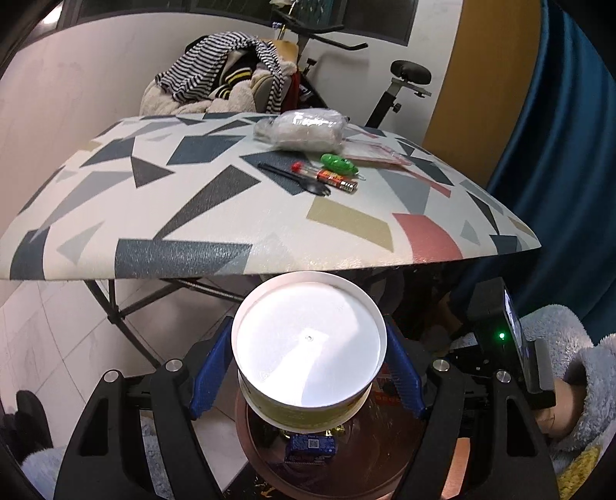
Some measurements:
Please tell me whether the red tube seen at <327, 176> or the spot at pixel <455, 377> is farther from the camera.
=> red tube seen at <327, 176>
what depth is the black fork seen at <297, 178> at
Measure in mm. Number only.
=> 273
Which is at a greater distance from the camera, the patterned table seen at <173, 215> or the blue packet seen at <310, 448>?
=> blue packet
The red-edged sheet seen at <377, 153> and the spot at pixel <206, 79>: which one is nearer to the camera?
=> red-edged sheet seen at <377, 153>
